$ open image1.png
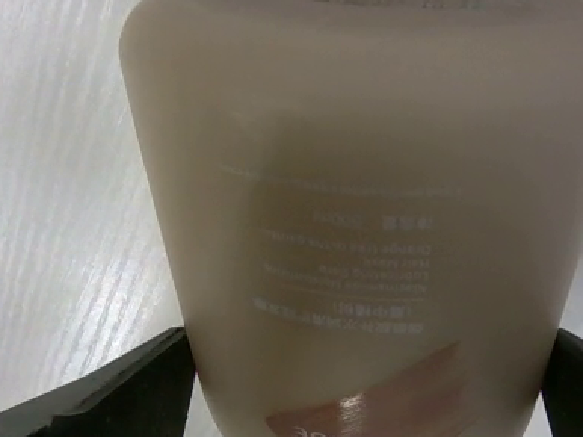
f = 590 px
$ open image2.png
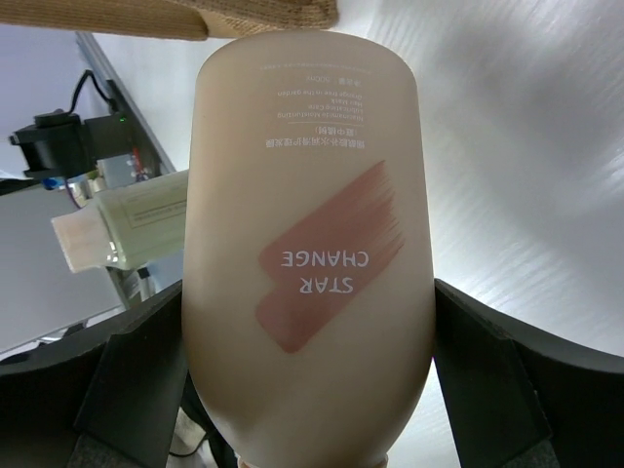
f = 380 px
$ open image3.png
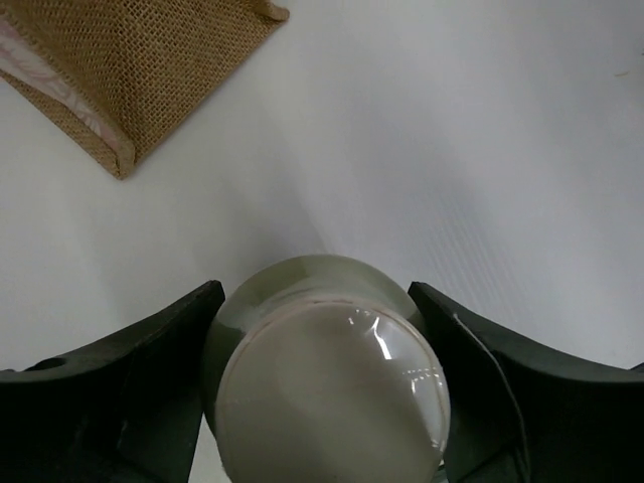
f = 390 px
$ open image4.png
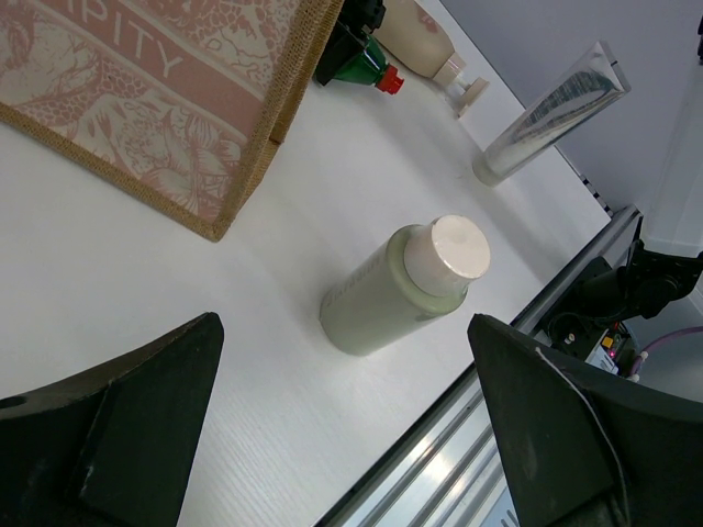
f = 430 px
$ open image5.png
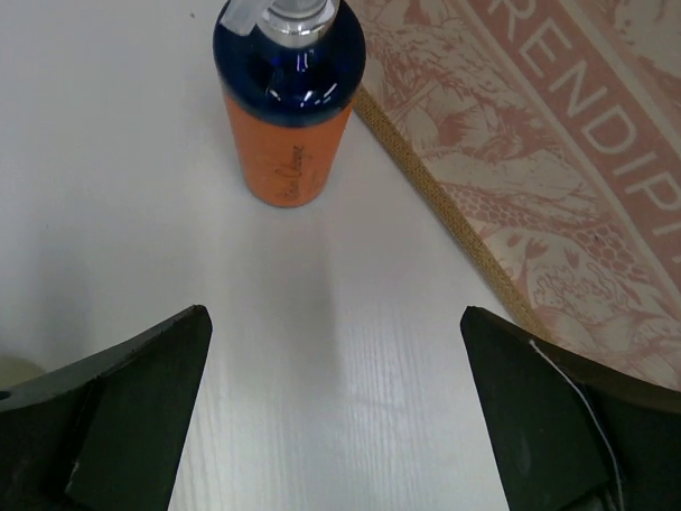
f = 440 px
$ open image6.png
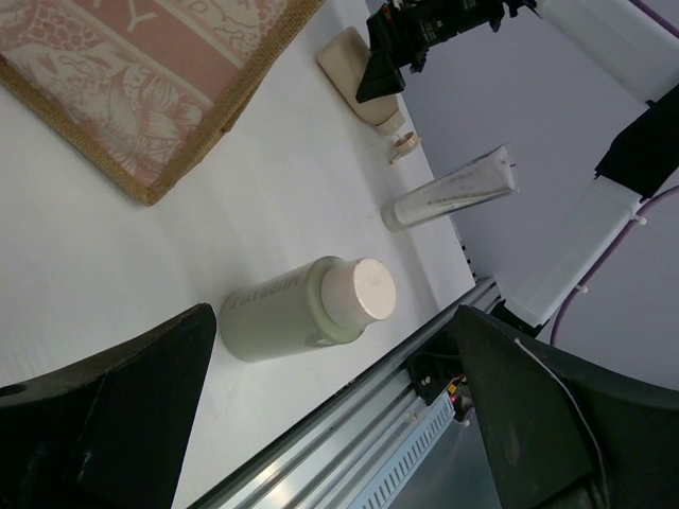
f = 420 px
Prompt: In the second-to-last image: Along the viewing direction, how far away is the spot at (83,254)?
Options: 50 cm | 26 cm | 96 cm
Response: 26 cm

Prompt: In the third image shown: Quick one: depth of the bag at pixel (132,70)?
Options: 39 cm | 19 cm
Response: 19 cm

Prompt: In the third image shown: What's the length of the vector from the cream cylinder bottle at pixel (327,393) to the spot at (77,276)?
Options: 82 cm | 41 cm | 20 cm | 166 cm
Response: 20 cm

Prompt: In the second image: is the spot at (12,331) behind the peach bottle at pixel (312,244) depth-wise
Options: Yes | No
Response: Yes

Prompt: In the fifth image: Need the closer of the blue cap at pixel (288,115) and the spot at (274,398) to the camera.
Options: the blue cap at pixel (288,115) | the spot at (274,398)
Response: the blue cap at pixel (288,115)

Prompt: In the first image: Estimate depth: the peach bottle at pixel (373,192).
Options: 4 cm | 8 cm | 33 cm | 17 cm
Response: 8 cm

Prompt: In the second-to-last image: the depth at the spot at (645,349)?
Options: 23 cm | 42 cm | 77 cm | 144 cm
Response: 23 cm

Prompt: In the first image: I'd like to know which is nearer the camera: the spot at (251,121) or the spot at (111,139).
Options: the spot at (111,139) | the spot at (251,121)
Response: the spot at (251,121)

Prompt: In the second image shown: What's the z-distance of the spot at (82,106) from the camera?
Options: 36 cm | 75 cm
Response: 75 cm

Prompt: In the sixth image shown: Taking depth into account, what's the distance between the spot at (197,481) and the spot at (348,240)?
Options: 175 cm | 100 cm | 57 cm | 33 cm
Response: 33 cm

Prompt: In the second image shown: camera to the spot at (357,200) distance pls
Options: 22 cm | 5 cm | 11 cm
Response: 11 cm

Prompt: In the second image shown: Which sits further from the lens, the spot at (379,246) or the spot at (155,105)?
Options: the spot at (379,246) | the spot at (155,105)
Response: the spot at (155,105)

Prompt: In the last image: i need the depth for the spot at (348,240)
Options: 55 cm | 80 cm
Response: 55 cm

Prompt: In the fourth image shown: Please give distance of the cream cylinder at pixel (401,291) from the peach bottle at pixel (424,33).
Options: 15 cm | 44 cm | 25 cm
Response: 44 cm

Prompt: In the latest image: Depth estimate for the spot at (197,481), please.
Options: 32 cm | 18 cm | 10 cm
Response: 32 cm

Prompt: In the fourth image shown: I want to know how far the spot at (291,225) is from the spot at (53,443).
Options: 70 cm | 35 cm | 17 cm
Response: 35 cm

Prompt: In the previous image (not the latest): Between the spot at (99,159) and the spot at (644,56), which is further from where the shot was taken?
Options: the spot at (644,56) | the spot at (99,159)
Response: the spot at (99,159)

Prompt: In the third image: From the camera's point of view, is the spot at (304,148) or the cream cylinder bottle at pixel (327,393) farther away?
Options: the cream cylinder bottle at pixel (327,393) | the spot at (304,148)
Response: the spot at (304,148)

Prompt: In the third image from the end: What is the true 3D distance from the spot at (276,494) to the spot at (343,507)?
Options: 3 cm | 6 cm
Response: 6 cm

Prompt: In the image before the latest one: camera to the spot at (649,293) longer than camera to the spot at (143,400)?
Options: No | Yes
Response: Yes

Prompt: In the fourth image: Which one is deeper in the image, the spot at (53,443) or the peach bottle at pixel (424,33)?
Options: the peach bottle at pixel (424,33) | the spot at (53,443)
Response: the peach bottle at pixel (424,33)

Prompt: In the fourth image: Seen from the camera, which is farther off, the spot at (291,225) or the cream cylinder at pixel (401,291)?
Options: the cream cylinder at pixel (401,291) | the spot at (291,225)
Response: the spot at (291,225)

